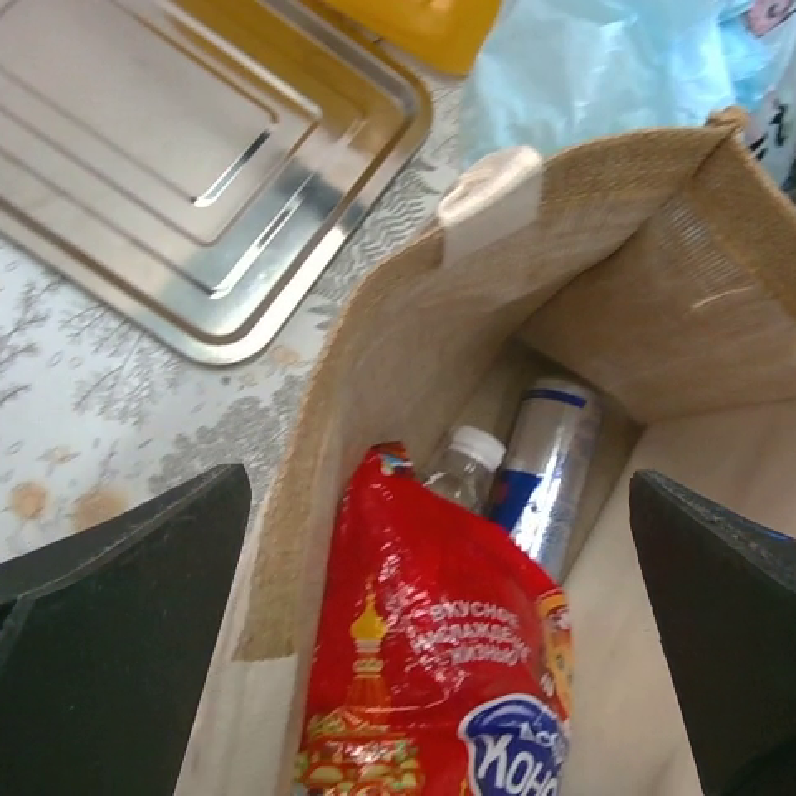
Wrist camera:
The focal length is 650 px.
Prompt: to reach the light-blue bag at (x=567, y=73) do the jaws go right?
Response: Yes.

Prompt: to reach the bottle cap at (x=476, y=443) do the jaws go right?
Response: Yes.

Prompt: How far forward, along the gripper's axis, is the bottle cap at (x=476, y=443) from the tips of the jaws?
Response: About 14.9 cm.

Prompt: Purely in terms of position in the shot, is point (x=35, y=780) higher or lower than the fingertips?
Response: Lower.

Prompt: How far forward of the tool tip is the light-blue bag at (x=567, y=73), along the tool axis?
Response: About 17.6 cm.

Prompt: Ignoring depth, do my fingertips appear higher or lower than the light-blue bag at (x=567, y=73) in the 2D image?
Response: Lower.

